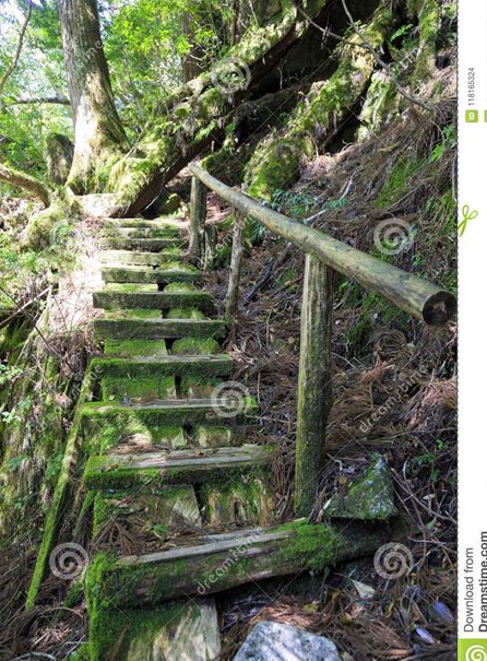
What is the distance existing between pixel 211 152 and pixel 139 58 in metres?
4.48

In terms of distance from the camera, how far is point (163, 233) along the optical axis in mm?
5070

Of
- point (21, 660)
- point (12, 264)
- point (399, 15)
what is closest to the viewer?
point (21, 660)

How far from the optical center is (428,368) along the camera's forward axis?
2.18 meters

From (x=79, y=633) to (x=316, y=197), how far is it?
3663 millimetres

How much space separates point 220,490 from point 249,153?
5.77 m

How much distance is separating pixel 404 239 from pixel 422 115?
1389mm

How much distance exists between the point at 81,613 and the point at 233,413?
1153 millimetres

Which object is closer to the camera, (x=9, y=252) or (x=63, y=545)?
(x=63, y=545)

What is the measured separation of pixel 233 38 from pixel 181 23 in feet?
4.32

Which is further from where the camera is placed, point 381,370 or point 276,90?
point 276,90

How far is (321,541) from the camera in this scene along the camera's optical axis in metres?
1.64

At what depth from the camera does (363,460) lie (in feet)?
6.02

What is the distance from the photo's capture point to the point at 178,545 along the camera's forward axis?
5.46 feet

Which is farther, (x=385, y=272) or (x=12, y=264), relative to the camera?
(x=12, y=264)

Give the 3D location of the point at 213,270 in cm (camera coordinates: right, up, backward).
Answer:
(-29, 59, -430)

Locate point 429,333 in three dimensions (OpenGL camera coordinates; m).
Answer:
(0.96, -0.02, -2.26)

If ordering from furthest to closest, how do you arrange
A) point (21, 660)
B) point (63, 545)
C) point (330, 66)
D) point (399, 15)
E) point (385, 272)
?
point (330, 66) > point (399, 15) > point (63, 545) > point (21, 660) > point (385, 272)

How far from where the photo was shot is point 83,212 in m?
5.37

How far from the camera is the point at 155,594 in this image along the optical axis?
1483mm

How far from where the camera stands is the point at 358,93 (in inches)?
210

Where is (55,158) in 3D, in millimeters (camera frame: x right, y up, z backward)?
(-2799, 2547, -6556)

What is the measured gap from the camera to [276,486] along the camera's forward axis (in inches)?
79.3
